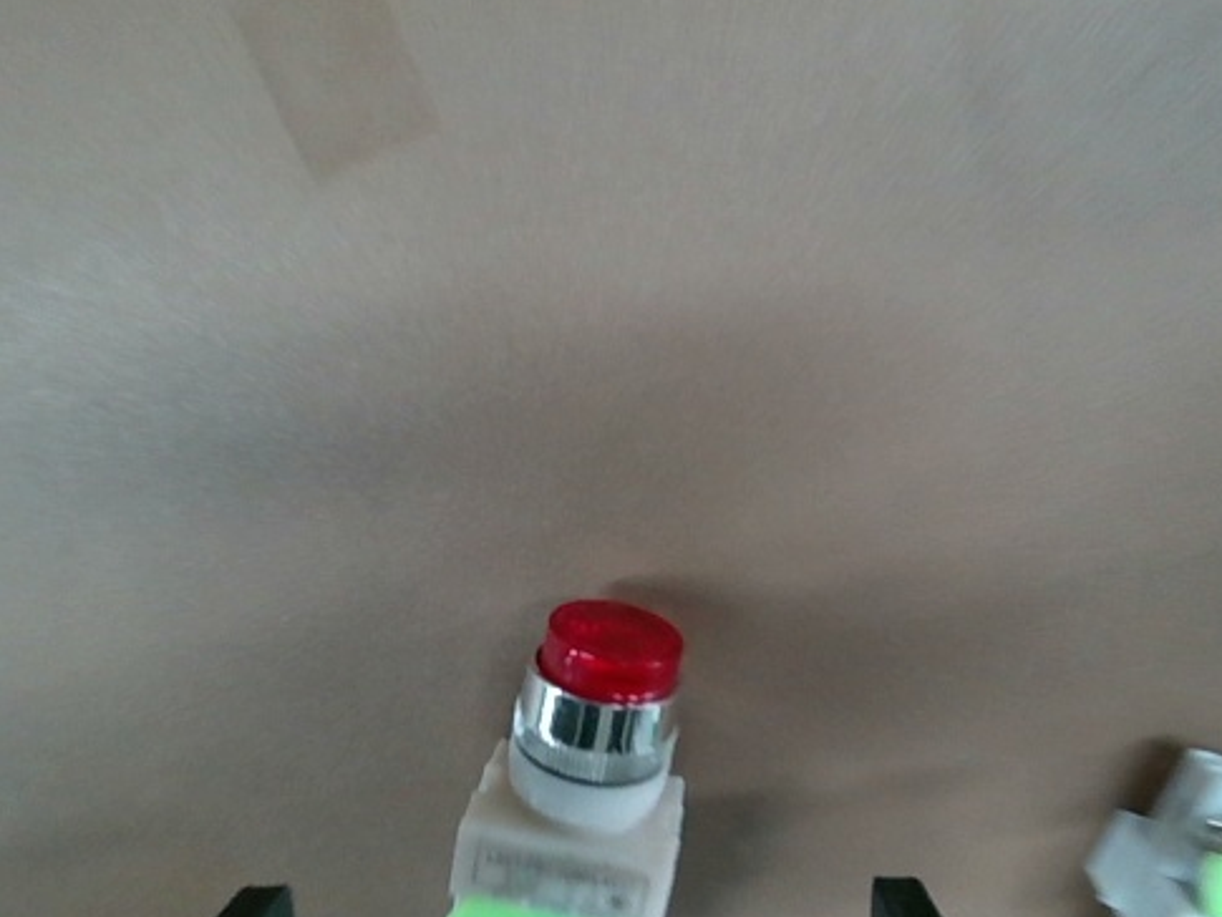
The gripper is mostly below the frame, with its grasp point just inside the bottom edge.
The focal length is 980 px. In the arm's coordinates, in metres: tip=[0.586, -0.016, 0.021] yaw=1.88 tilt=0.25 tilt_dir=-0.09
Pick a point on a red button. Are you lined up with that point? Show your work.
Red button: pixel (580, 832)
Going straight down, the gripper lands at: (590, 900)
Error right in the image ~ -0.002 m
Error up in the image ~ 0.011 m
Image right, in the arm's axes = (cos(yaw), sin(yaw)) = (cos(1.88), sin(1.88)) = (-0.304, 0.953)
Image up, in the arm's axes = (-sin(yaw), cos(yaw)) = (-0.953, -0.304)
Move = error right * image right + error up * image up = -0.002 * (-0.304, 0.953) + 0.011 * (-0.953, -0.304) = (-0.010, -0.005) m
New position = tip + move = (0.586, -0.016) + (-0.010, -0.005) = (0.576, -0.021) m
Distance to move = sqrt((-0.010)**2 + (-0.005)**2) = 0.011 m
Lined up (within 0.02 m)? 0.011 < 0.02, so yes
